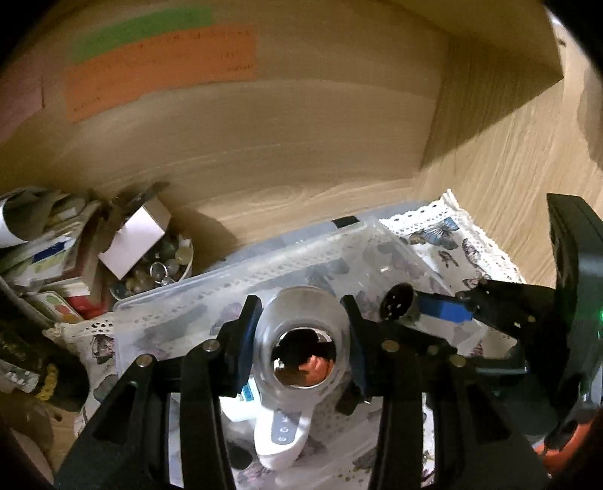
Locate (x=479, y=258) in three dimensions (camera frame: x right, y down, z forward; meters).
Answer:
(0.295, 0.025, 0.301)

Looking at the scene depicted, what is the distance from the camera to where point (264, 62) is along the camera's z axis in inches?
7.15

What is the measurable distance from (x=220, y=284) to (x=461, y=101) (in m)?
0.441

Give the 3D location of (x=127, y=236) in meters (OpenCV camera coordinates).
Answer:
(-0.154, -0.007, 0.163)

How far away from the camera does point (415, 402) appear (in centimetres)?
4.6

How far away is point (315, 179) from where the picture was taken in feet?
1.030

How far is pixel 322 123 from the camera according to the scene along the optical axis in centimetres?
26.1

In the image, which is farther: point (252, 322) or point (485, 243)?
point (485, 243)

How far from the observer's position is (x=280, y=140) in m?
0.253

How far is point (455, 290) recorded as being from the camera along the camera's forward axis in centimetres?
25.3

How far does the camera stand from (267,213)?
1.025ft

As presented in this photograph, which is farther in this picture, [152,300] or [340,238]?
[340,238]

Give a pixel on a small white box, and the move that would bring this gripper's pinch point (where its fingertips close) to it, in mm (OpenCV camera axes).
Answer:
(136, 237), offset (-147, -40, 37)

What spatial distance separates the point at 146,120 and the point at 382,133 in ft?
1.030

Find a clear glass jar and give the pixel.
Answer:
(301,339)

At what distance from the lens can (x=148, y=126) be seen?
0.171 metres

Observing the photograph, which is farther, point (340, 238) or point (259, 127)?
point (340, 238)

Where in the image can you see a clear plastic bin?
[158,305]

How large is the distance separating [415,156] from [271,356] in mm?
415

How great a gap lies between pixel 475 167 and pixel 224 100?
1.212 feet
